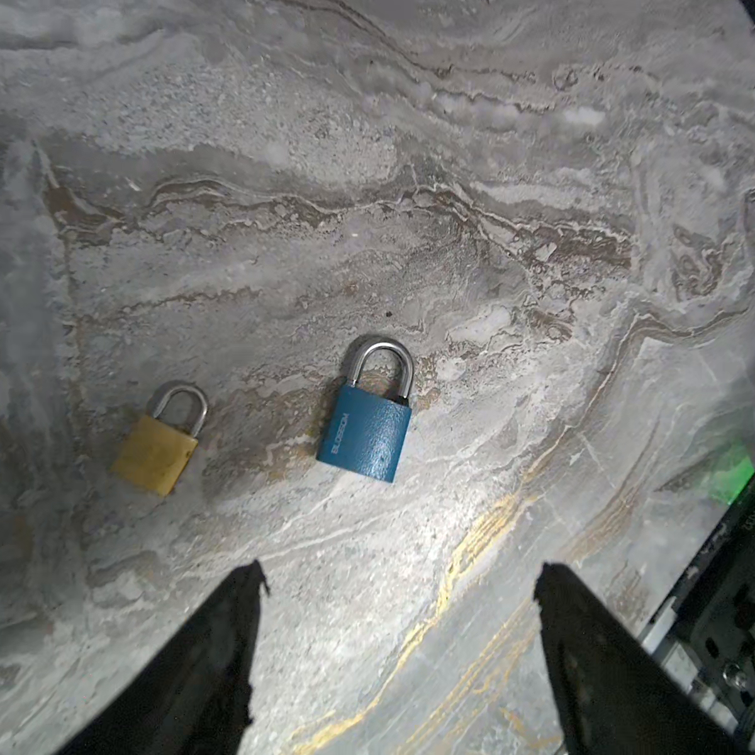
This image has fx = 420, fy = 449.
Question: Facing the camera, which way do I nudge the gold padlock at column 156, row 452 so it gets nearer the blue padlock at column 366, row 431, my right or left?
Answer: left

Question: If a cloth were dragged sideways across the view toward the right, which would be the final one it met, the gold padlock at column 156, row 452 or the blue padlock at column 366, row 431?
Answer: the blue padlock

